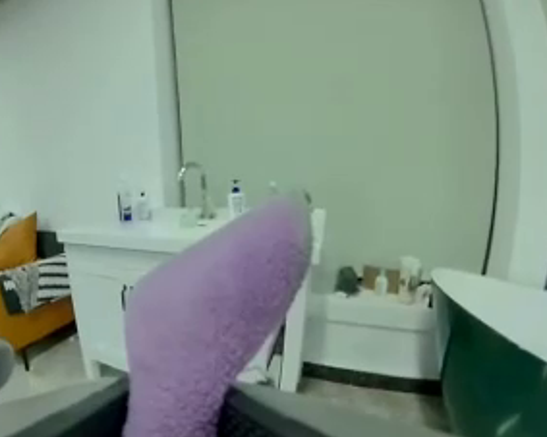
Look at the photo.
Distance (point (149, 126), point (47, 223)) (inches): 42.6
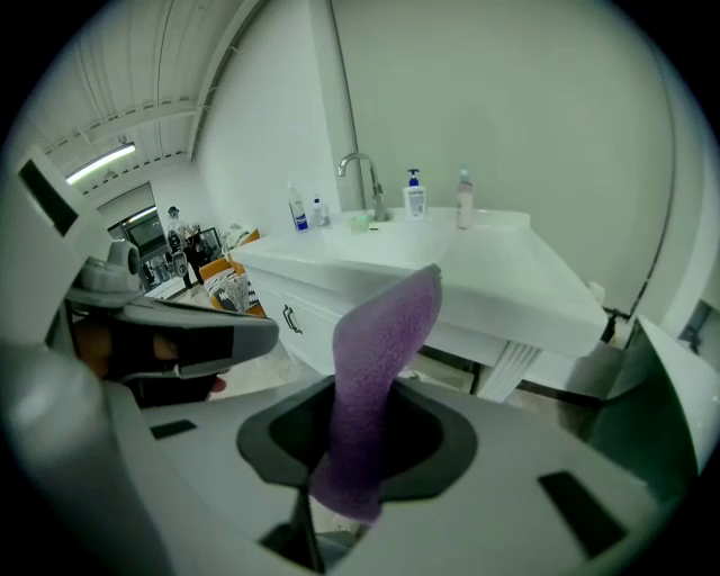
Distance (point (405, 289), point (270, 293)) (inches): 24.8
